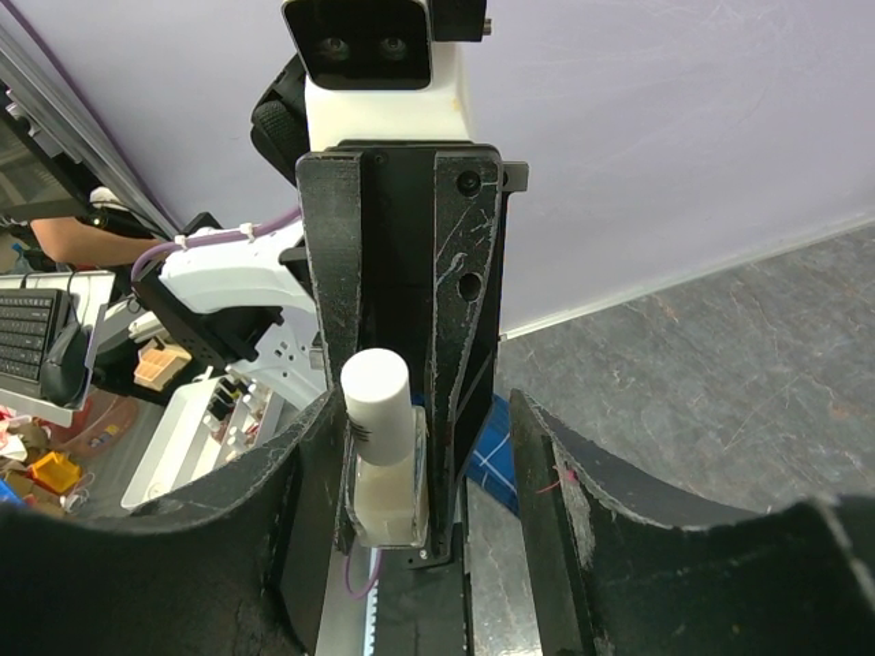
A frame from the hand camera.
sideways move to the cap @ (376, 397)	1 centimeter left
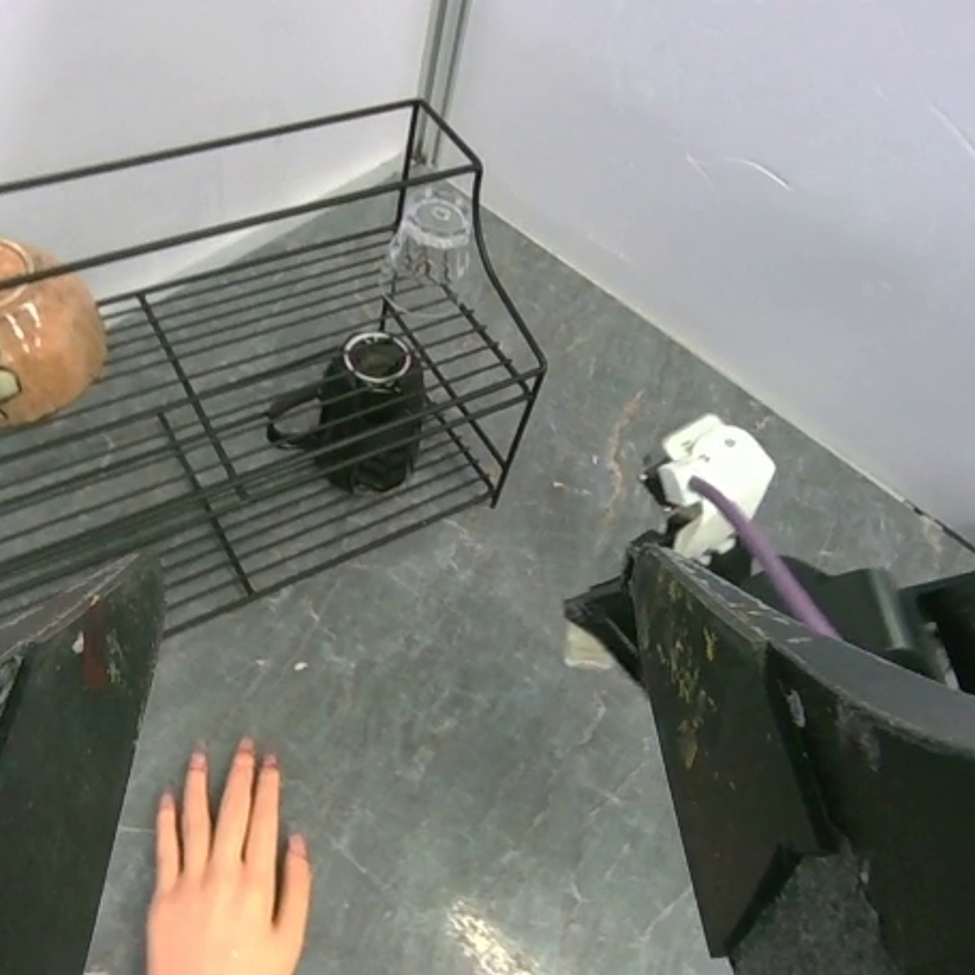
sideways move to the nails @ (244, 749)	11 centimeters left
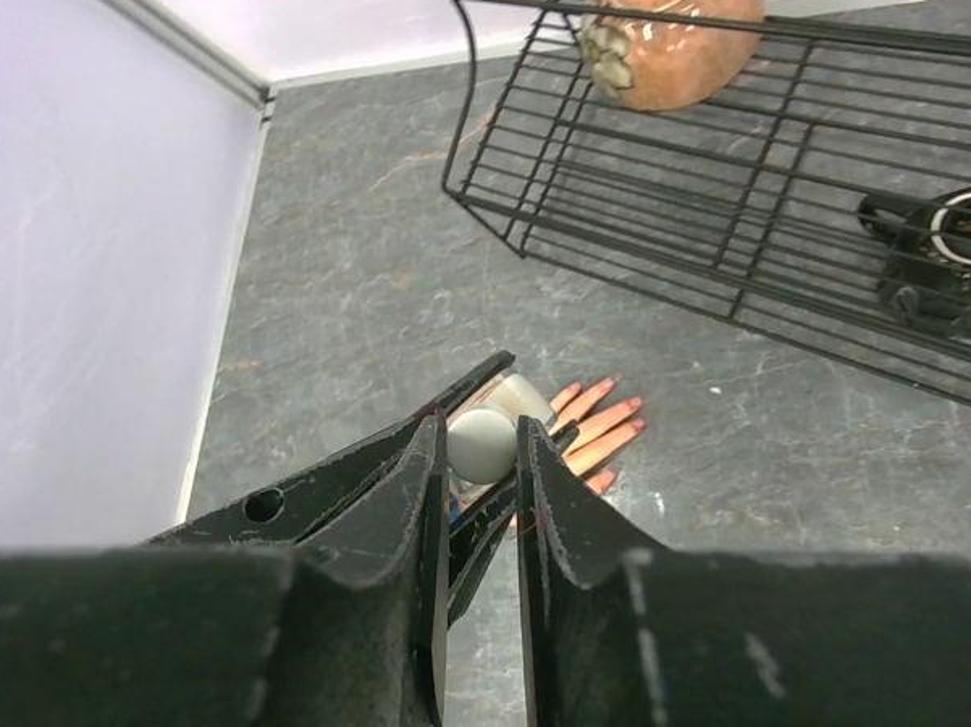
sideways move to the brown jar @ (674, 31)	12 centimeters right
